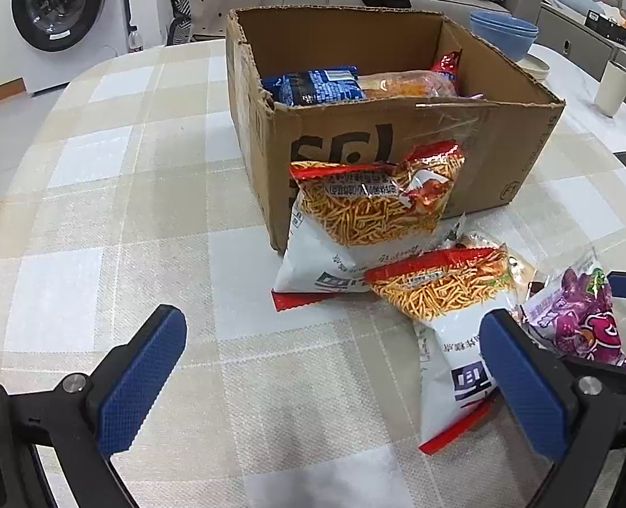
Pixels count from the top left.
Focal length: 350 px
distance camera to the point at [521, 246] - 11.5 inches
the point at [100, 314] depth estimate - 9.7 inches
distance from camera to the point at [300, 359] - 9.3 inches
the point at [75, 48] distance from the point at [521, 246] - 94.0 inches
